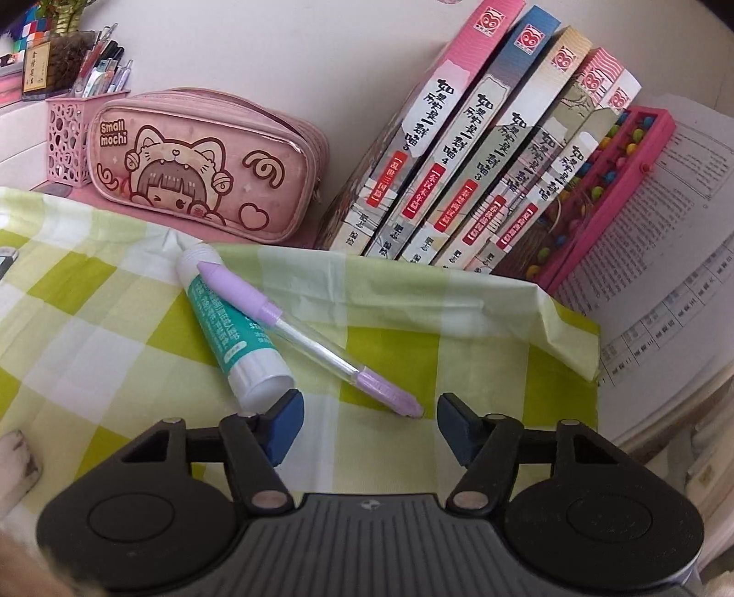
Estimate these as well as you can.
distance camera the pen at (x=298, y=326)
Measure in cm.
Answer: It's about 16.9 cm away.
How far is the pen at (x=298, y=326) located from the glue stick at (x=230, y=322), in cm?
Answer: Best guess: 3.5 cm.
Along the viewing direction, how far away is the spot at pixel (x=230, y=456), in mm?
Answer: Its depth is about 69 mm.
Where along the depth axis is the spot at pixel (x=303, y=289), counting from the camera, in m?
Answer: I'd estimate 0.197 m.
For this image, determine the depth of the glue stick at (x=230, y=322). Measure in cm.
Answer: Somewhere near 15.7 cm.
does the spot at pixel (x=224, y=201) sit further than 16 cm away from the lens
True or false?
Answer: True
